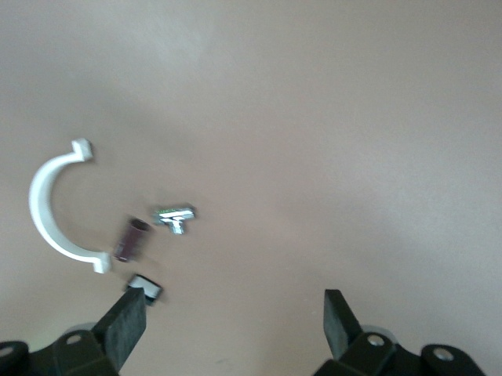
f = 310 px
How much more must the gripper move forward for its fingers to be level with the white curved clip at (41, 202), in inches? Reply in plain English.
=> The forward offset of the white curved clip at (41, 202) from the gripper's fingertips along the gripper's axis is 11.2 inches.
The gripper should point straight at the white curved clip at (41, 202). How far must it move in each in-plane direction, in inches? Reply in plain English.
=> Aligning the claw with the white curved clip at (41, 202) in the end effector's frame takes 12.0 inches to the left and 0.8 inches up.
